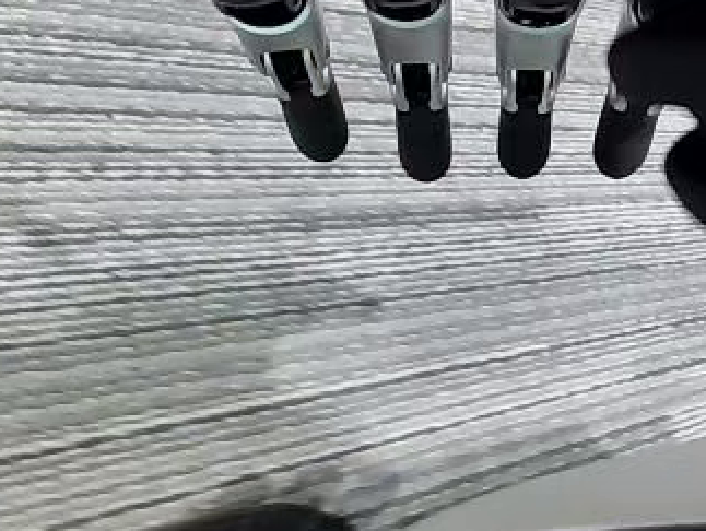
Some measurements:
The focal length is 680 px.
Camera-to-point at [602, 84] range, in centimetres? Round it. 52
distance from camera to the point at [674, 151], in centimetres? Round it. 7
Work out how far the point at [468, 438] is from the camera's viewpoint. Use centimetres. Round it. 37
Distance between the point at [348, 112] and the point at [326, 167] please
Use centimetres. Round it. 4
